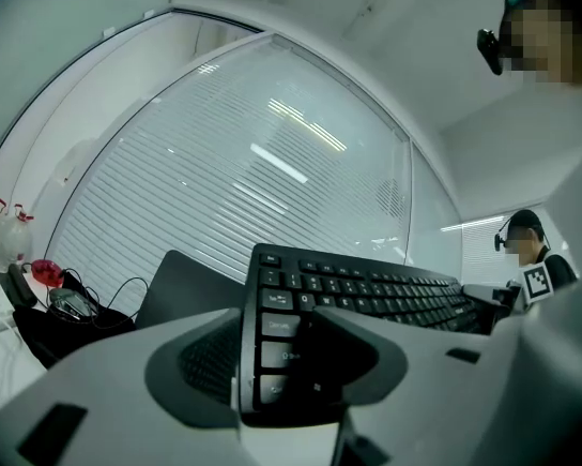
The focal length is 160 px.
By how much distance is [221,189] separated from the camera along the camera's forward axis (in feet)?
1.281

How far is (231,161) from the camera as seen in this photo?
0.413m

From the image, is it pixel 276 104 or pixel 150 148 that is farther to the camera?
pixel 276 104

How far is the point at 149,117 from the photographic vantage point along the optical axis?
12.27 inches

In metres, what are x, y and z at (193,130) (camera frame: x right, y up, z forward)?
(-0.281, 0.304, 0.372)

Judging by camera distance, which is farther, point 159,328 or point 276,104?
point 276,104

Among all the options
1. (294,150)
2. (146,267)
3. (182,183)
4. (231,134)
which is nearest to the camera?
(146,267)

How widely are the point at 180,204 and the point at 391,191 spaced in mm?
882

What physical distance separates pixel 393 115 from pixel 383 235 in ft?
3.104

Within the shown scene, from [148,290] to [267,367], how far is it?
0.345 metres

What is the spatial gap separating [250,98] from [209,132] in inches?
9.35

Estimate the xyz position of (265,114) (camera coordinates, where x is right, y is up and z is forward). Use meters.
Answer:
(-0.082, 0.425, 0.492)

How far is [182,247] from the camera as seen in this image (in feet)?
1.074

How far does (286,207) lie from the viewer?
46.5 cm

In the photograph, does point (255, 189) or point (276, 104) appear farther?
point (276, 104)

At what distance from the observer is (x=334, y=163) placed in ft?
1.931

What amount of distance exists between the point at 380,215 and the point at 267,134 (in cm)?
55.5

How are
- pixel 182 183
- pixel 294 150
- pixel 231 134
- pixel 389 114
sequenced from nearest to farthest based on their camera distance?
pixel 182 183 → pixel 231 134 → pixel 294 150 → pixel 389 114

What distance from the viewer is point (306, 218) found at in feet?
1.606

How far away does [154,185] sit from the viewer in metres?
0.313

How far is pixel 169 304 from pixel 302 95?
2.947 feet

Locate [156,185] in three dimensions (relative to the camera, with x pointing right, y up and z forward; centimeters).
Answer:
(-33.3, 11.9, 31.5)

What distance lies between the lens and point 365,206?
62.4cm
